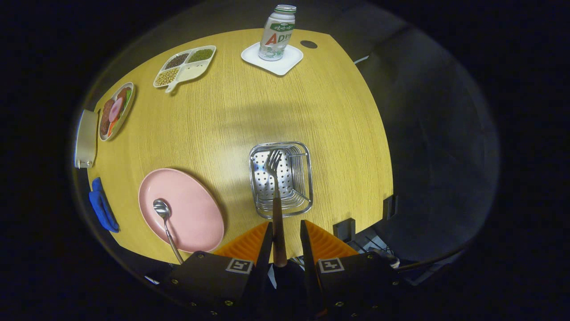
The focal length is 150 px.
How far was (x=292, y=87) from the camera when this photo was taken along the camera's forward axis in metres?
0.29

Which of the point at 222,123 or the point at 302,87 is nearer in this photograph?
the point at 222,123

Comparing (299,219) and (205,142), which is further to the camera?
(299,219)

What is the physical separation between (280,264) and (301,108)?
316mm

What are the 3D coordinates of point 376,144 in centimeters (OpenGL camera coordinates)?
(23.8, 6.9, -34.1)

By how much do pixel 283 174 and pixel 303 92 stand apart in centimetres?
22.2

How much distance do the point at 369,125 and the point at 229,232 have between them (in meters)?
0.45

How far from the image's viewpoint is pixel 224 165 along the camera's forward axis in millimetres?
257

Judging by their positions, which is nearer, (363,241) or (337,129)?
(337,129)

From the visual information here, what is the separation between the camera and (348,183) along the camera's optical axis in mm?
318

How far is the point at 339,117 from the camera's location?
316 millimetres

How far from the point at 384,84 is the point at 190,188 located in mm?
815

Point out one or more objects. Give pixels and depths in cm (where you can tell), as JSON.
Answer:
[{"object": "round pink plate", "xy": [187, 209], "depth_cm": 22.7}, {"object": "shiny metal spoon", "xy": [165, 223]}, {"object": "white square coaster", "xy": [289, 60], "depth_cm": 28.4}, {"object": "blue cloth", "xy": [103, 207]}, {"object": "white-and-green bottle", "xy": [278, 32]}, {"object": "round light-wood table", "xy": [249, 116], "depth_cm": 27.0}]

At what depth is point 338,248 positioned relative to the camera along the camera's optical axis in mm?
86

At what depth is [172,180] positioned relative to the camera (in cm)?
21.6

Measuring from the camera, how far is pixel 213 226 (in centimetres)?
23.3

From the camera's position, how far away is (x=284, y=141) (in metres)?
0.27

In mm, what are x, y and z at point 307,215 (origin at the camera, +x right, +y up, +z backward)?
(40, -120, -294)
